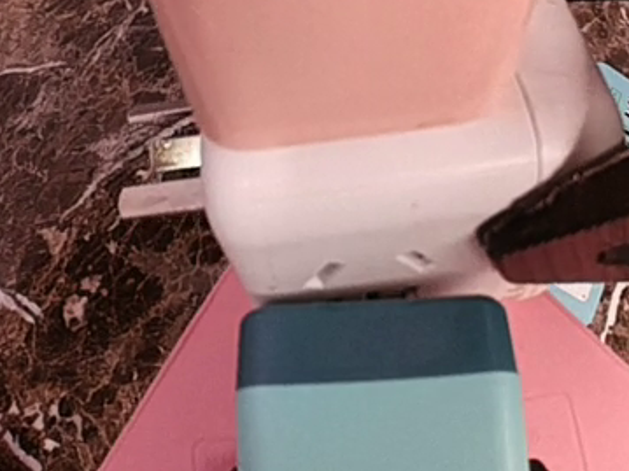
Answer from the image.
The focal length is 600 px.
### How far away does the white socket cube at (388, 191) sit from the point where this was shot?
7 centimetres

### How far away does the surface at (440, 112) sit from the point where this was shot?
7 centimetres

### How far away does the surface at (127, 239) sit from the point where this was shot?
28 centimetres

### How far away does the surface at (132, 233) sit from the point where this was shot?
28 centimetres

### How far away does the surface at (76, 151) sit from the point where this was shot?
29 centimetres

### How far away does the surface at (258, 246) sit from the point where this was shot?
8 centimetres

